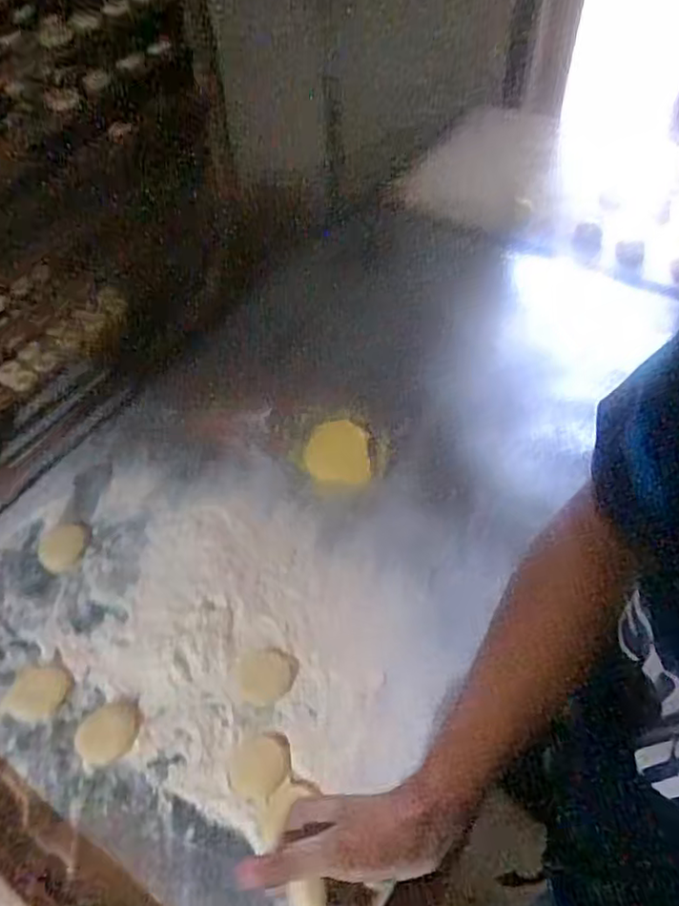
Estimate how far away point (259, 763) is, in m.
0.640
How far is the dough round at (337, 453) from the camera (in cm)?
85.6
